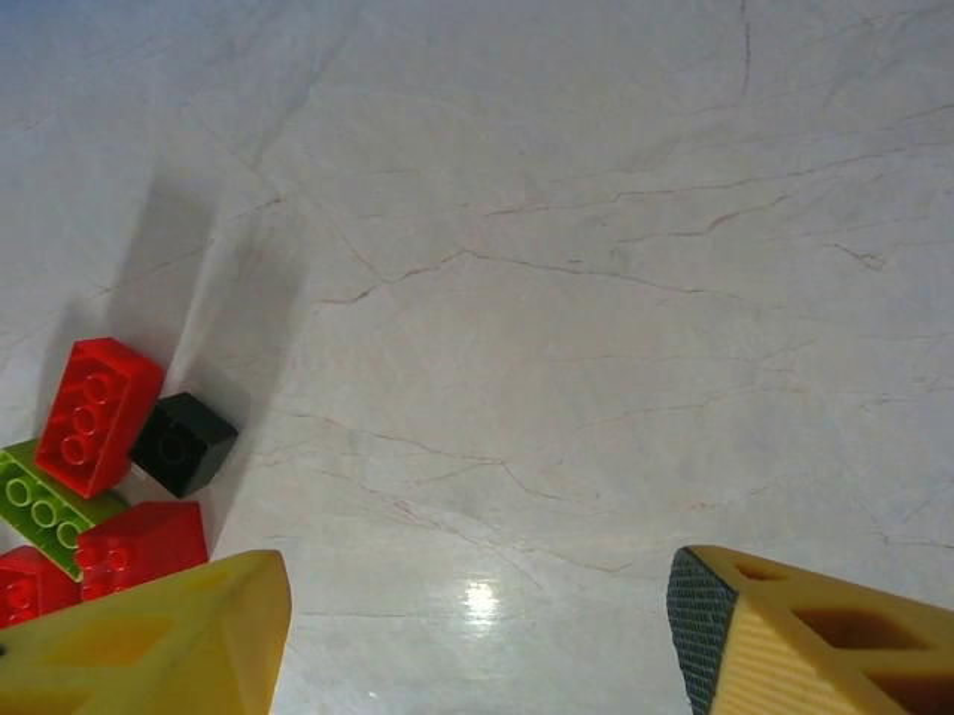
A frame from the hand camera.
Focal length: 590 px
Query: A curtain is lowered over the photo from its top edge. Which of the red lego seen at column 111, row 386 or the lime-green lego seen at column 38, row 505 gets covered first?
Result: The red lego.
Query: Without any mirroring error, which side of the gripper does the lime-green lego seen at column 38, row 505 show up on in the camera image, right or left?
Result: Left.
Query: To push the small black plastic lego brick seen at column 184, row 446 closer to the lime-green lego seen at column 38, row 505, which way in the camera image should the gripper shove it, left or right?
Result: Left.
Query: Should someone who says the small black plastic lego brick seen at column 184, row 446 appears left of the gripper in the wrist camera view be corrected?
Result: No.
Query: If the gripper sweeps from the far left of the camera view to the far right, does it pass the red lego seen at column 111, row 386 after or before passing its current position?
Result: Before.
